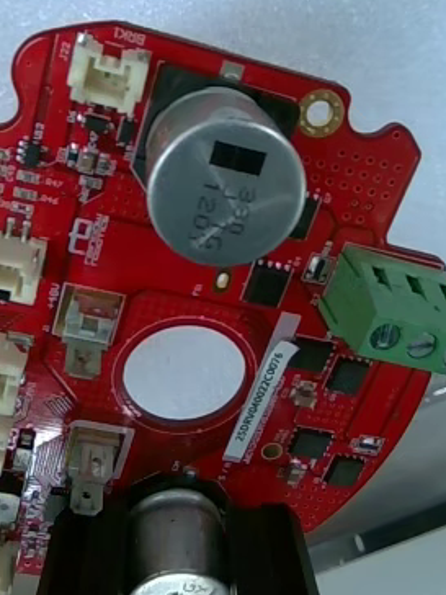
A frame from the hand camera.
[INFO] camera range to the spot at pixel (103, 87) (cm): 11.2
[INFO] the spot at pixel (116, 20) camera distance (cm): 11.5
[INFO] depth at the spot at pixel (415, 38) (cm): 12.8
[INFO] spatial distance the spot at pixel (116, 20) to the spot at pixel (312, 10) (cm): 3.8
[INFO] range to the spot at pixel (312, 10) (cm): 12.1
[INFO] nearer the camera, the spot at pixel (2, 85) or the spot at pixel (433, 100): spot at pixel (2, 85)
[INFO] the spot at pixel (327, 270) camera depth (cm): 12.0
